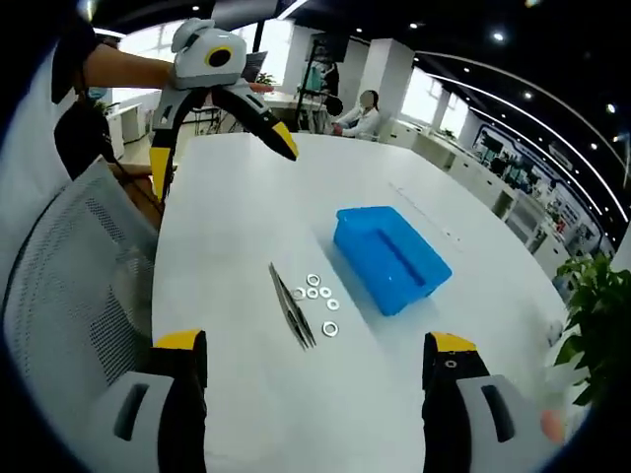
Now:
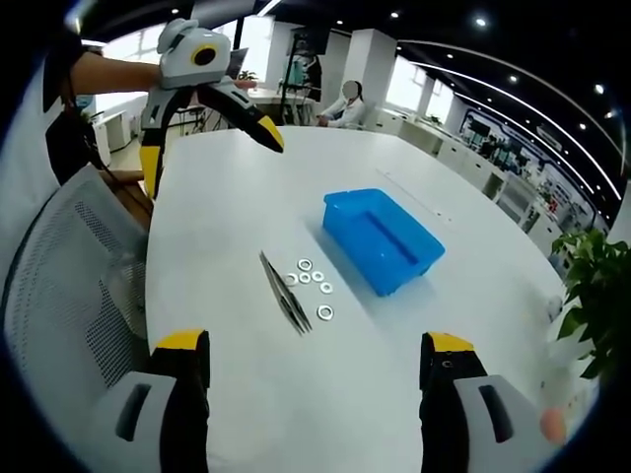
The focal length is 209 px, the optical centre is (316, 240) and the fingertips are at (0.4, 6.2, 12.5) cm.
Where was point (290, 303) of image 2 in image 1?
[296, 317]
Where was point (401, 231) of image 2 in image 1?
[410, 250]
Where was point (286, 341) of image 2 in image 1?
[290, 354]
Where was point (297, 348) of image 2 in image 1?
[301, 361]
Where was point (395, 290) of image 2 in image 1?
[401, 310]
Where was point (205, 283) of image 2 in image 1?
[213, 289]
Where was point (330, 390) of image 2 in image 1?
[331, 404]
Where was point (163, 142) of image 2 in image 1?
[174, 143]
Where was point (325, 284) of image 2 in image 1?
[332, 300]
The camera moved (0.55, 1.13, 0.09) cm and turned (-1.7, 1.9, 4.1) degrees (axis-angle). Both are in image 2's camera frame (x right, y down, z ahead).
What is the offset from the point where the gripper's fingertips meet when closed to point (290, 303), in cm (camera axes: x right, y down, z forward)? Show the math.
Same point in image 1: (296, 317)
Lens distortion: small
Without the rotation = (296, 317) rotated by (1.7, -1.9, -4.1) degrees = (295, 312)
Disparity in y = 312 - 303 = 9 px, too small to triangulate
Estimated depth ≈ 22.6 cm
Right of the camera ≈ -3.0 cm
Down from the camera ≈ 7.0 cm
From the fingertips = (right, down, depth) - fingertips = (-3.0, 7.0, 22.6) - (0.4, 6.2, 12.5) = (-3.4, 0.8, 10.1) cm
Between the fingers? no
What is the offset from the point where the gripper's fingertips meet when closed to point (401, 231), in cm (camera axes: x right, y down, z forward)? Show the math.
Same point in image 1: (410, 250)
Lens distortion: small
Without the rotation = (410, 250) rotated by (1.7, -1.9, -4.1) degrees = (402, 237)
Disparity in y = 237 - 231 = 6 px, too small to triangulate
Estimated depth ≈ 32.8 cm
Right of the camera ≈ 14.2 cm
Down from the camera ≈ -1.6 cm
From the fingertips = (right, down, depth) - fingertips = (14.2, -1.6, 32.8) - (0.4, 6.2, 12.5) = (13.8, -7.8, 20.3) cm
Between the fingers? no
